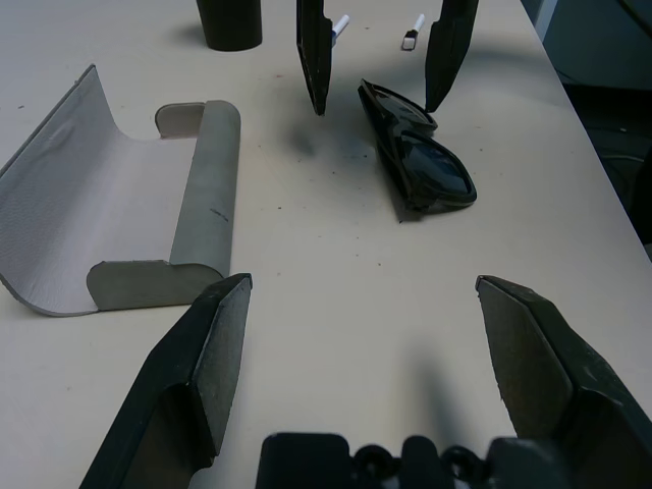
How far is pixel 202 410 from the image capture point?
81 mm

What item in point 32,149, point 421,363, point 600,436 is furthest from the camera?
point 32,149

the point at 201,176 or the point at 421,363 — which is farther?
the point at 201,176

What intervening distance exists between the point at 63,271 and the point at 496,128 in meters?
0.278

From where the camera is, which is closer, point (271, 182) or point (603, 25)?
point (271, 182)

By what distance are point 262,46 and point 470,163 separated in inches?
10.79

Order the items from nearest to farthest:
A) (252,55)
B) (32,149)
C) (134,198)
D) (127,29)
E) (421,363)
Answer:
(421,363), (32,149), (134,198), (252,55), (127,29)

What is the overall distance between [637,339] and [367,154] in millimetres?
171

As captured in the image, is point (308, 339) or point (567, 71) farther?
point (567, 71)

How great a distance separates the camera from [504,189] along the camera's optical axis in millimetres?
230

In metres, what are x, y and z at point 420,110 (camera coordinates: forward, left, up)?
(0.274, -0.064, 0.093)

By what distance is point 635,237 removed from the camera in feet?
0.650

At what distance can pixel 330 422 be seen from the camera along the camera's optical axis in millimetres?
136

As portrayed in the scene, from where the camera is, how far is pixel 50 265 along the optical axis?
0.578 feet

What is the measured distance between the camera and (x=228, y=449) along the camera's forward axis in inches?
5.11

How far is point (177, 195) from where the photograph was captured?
22.7 cm

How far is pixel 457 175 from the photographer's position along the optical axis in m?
0.218

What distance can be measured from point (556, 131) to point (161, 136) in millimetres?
274

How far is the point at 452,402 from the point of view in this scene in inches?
5.51

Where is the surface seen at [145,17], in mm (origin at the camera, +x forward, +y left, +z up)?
(493, 224, 282)

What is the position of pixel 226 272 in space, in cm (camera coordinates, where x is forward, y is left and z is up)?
(17.2, 4.3, -1.2)

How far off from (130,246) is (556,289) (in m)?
0.199

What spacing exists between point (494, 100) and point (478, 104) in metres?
0.017
